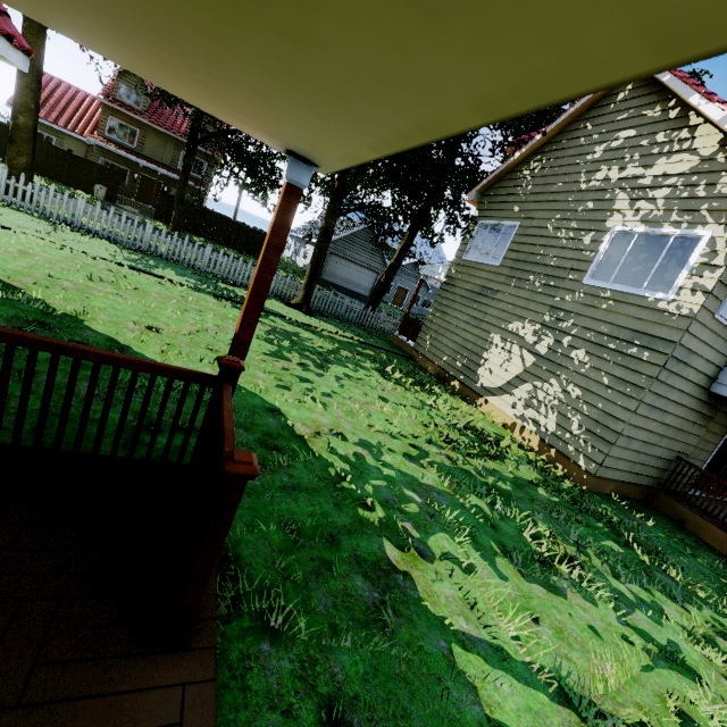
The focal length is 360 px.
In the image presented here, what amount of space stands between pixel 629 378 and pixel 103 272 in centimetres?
1170

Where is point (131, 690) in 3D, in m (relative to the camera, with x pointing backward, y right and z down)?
(-1.52, -0.97, 1.36)

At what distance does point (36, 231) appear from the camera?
9289 millimetres

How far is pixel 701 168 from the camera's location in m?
7.20

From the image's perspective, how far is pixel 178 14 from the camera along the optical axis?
126 centimetres

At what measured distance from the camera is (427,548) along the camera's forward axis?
12.4 ft

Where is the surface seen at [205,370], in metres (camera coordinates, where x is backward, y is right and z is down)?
(-5.66, -2.47, 0.11)

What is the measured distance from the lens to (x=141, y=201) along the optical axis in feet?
97.2

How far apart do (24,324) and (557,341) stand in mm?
10160

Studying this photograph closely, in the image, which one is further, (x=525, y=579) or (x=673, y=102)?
(x=673, y=102)

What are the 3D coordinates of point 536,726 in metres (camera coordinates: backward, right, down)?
(-2.48, 1.18, 2.47)

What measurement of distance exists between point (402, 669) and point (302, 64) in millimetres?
3337

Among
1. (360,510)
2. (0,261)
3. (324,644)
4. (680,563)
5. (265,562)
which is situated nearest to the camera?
(324,644)

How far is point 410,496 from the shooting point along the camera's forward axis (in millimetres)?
4598

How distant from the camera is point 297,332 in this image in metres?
10.6

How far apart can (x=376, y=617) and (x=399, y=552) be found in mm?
821

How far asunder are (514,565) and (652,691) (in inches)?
54.2

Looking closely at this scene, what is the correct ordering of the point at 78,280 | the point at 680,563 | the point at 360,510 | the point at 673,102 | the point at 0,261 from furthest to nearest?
the point at 673,102 > the point at 78,280 > the point at 0,261 > the point at 680,563 > the point at 360,510

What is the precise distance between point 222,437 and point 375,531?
2.41 metres

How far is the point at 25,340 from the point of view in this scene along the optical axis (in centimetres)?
204

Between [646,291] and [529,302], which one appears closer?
[646,291]

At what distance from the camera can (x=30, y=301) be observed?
5.46m

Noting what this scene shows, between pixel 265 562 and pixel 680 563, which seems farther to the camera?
pixel 680 563
